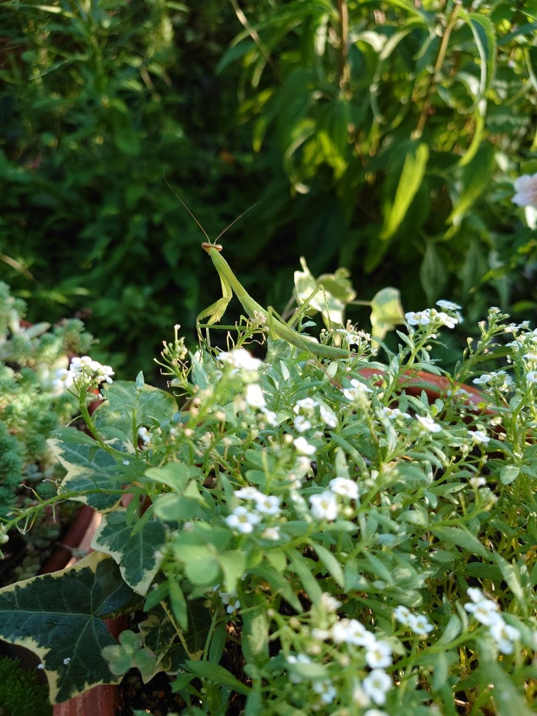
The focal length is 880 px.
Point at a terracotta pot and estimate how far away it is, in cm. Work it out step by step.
Position in the image: (434, 386)
Opposite edges: (361, 368), (495, 411)
Span in the image = √((495 - 361)² + (411 - 368)²) = 141 px
True span ≈ 6.3 cm
Depth = focal length · true span / span in the image = 880 · 6.3 / 141 = 39.3 cm
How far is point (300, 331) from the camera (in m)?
0.36
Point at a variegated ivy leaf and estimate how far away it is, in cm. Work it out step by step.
Position in the image: (87, 468)
Opposite edges: (58, 429), (114, 505)
Span in the image = √((114 - 58)² + (505 - 429)²) = 94 px
True span ≈ 3.7 cm
Depth = focal length · true span / span in the image = 880 · 3.7 / 94 = 34.6 cm
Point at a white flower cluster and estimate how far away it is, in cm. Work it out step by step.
Position in the image: (372, 656)
Opposite edges: (311, 635), (391, 681)
Span in the image = √((391 - 311)² + (681 - 635)²) = 92 px
True span ≈ 2.6 cm
Depth = focal length · true span / span in the image = 880 · 2.6 / 92 = 24.9 cm
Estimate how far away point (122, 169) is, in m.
0.63
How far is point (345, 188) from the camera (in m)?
0.60
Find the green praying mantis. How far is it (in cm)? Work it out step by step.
Position in the image: (253, 304)
Opposite edges: (164, 178), (349, 357)
Span in the image = √((349 - 164)² + (357 - 178)²) = 257 px
True span ≈ 10.8 cm
Depth = focal length · true span / span in the image = 880 · 10.8 / 257 = 37.0 cm
